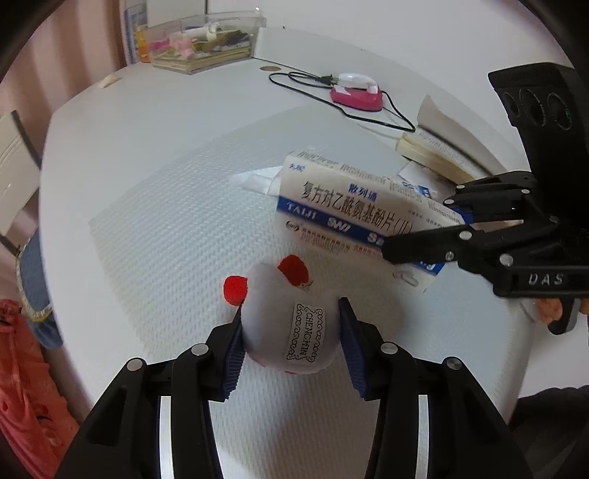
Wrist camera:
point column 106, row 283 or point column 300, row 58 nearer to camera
Point column 106, row 283.
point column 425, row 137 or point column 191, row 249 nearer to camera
Point column 191, row 249.
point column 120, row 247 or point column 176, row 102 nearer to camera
Point column 120, row 247.
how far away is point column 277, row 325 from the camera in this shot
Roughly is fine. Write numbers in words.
Ninety-one millimetres.
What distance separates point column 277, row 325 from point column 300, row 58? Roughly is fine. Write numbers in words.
Five hundred thirty-six millimetres.
